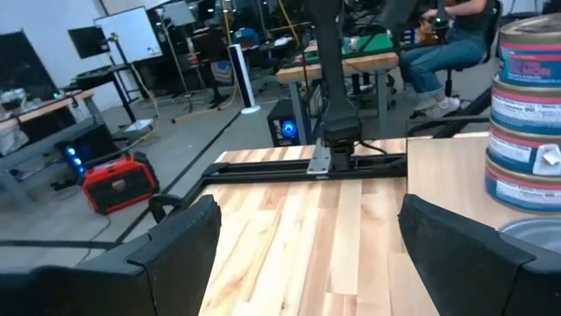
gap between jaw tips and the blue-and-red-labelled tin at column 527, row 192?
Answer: 273 millimeters
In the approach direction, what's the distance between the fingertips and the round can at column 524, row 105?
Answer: 145 millimeters
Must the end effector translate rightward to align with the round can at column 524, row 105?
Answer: yes
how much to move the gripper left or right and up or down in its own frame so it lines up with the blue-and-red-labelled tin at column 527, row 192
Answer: 222 millimeters right and 64 millimeters down
